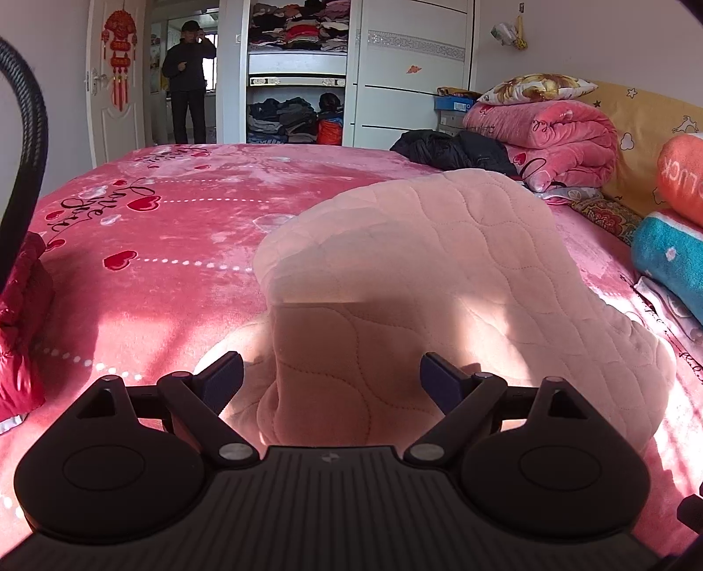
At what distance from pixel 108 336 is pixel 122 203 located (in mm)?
416

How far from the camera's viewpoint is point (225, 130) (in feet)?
6.885

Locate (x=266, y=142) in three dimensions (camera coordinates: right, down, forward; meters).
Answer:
(-0.468, -0.924, 2.061)

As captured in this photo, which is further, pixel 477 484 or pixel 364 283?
pixel 364 283

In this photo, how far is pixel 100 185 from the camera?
0.679 m

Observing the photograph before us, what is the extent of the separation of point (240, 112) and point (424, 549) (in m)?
2.243

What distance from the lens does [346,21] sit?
1689mm

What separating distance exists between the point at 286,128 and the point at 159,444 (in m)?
2.303

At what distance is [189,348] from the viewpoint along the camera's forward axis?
0.269m

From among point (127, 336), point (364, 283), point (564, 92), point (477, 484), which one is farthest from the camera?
point (564, 92)

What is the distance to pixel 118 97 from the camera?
1753mm

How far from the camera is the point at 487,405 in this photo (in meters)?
0.077

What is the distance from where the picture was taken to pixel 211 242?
43.3 centimetres

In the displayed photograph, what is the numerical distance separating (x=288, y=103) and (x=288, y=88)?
0.377ft

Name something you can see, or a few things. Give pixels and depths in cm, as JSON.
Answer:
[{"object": "folded pink quilt", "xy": [553, 136], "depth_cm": 74.8}]

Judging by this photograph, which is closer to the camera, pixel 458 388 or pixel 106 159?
pixel 458 388

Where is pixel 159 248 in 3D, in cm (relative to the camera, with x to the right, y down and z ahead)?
(-24.4, -4.1, 40.9)

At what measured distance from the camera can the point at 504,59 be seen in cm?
145.9
